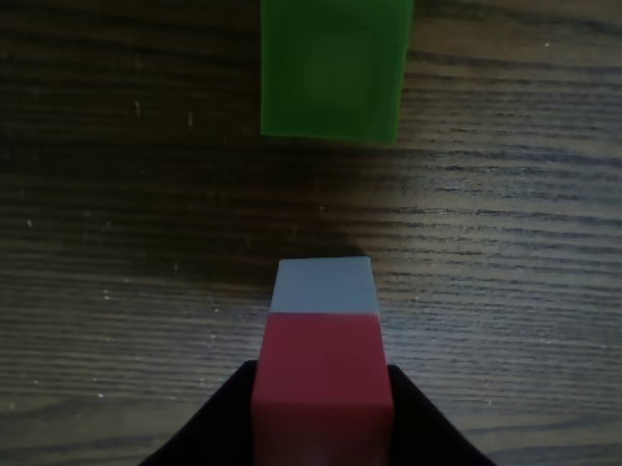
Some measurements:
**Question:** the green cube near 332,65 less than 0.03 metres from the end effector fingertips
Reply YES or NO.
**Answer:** NO

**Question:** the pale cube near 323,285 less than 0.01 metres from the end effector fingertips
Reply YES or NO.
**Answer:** NO

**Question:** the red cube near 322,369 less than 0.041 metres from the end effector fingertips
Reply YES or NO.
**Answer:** YES

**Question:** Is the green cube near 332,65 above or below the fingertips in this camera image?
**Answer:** above

